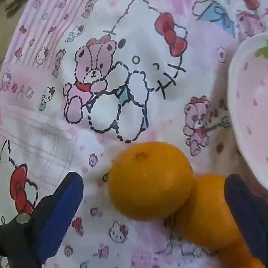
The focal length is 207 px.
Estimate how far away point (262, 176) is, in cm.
16.7
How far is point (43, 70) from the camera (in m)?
0.186
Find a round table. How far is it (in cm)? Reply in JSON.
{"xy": [119, 39], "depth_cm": 17.2}
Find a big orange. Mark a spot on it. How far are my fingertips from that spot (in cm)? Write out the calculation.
Where the fingertips would meet: pixel (152, 174), depth ≈ 13.1 cm
Big orange: pixel (151, 179), depth ≈ 12.7 cm
Forward = object depth − fingertip depth = 12.7 − 13.1 = -0.4 cm
Right of the fingertips ≈ -0.1 cm
Down from the fingertips ≈ 0.2 cm
Total distance = √(forward² + right² + down²) = √((-0.4)² + (-0.1)² + 0.2²) = 0.5 cm
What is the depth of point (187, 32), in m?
0.195
